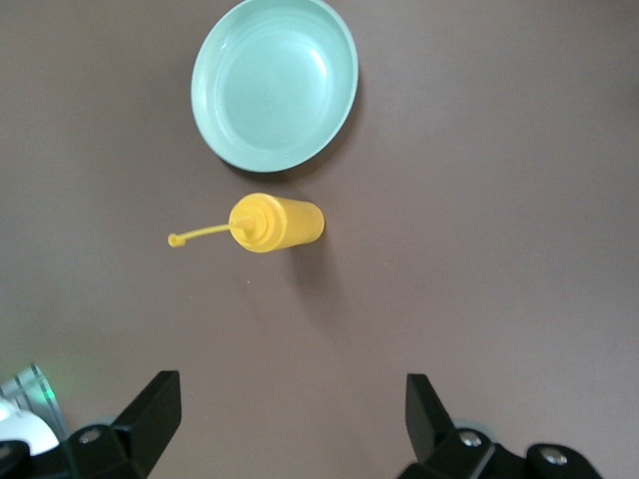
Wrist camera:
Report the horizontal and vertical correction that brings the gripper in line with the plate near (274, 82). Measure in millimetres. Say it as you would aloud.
left by forty-two millimetres and up by two hundred nine millimetres

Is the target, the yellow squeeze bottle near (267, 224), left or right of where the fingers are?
left

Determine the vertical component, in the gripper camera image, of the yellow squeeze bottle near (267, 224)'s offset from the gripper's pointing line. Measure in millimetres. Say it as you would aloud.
up by fifty-seven millimetres

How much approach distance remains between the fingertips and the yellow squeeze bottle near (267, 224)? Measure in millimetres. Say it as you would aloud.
one hundred thirty-six millimetres

